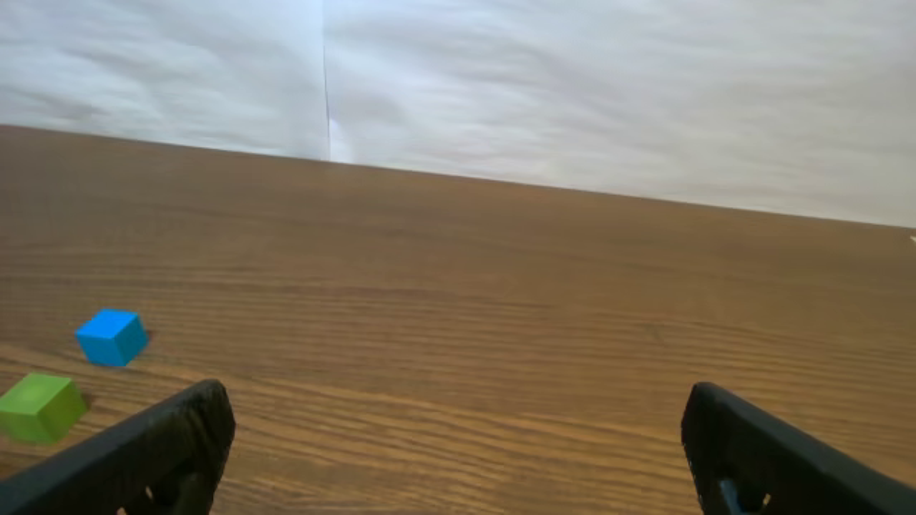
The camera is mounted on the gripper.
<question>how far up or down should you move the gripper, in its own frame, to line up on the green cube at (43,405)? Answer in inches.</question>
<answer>4.6 in down.</answer>
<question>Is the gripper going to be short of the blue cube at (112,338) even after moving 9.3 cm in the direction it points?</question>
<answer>Yes.</answer>
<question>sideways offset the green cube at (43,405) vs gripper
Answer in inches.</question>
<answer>9.0 in left.</answer>
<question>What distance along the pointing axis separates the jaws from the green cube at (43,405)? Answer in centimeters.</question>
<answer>11.0 cm.</answer>
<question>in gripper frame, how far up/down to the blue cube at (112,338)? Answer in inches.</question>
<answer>4.5 in down.</answer>
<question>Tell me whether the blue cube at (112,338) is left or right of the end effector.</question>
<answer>Left.</answer>
